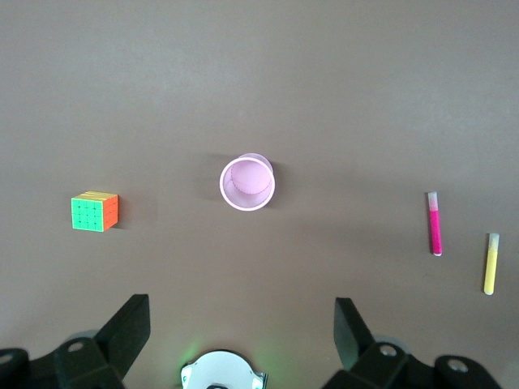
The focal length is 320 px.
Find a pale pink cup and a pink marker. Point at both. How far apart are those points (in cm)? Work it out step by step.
Pale pink cup: at (246, 183), depth ≈ 60.9 cm
Pink marker: at (436, 223), depth ≈ 60.9 cm
Offset in the image plane ≈ 37.8 cm
Depth offset = 60.9 − 60.9 = 0.0 cm
Total distance = √(offset in the image plane² + depth offset²) = √(37.8² + 0.0²) = 37.8 cm
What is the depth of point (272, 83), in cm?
56.8
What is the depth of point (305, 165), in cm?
60.2
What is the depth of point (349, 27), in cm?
54.0
